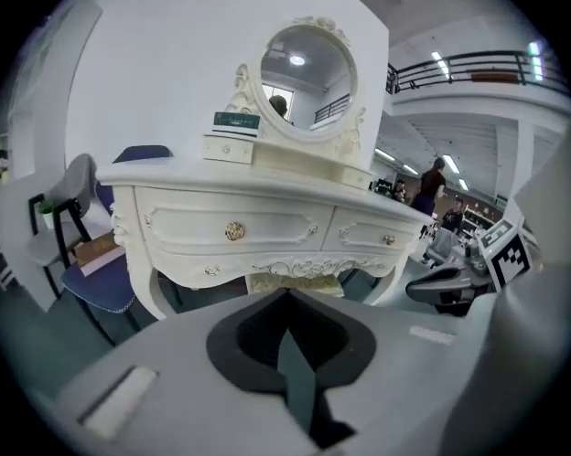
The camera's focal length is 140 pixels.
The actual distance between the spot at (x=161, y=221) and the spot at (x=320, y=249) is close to 328 millimetres.
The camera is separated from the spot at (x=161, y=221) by 184 millimetres.
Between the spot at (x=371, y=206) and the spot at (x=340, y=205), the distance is 79 millimetres.
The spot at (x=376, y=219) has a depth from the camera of 308 millimetres.
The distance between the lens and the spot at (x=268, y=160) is 493 millimetres.
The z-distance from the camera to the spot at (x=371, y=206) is 281 millimetres.
